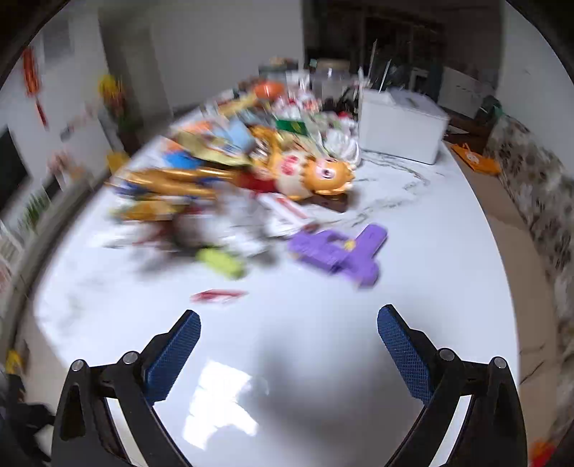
nearer the camera, the spot at pixel (307, 220) or the spot at pixel (319, 432) - The spot at pixel (319, 432)
the spot at pixel (144, 144) range from camera - 232.2 cm
the spot at pixel (265, 233) compared to the spot at pixel (412, 318), nearer - The spot at pixel (412, 318)
true distance the spot at pixel (412, 318) to the spot at pixel (319, 432) - 13.8 cm
sensor-to-spot at pixel (452, 118) distance - 110.7 cm
